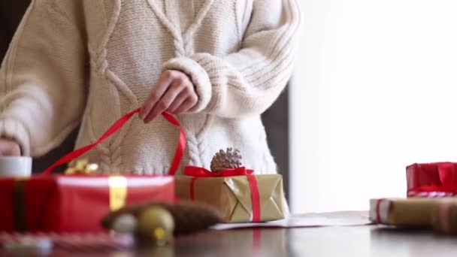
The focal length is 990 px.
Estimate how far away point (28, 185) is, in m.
1.210
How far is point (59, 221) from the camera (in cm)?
120.4
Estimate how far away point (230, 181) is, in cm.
158.2
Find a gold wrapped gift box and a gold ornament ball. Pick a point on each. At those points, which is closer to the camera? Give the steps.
Gold wrapped gift box: at (235, 195), depth ≈ 158.2 cm
Gold ornament ball: at (155, 225), depth ≈ 118.0 cm
Comparison: 118.0 < 158.2
Closer to the camera: gold ornament ball
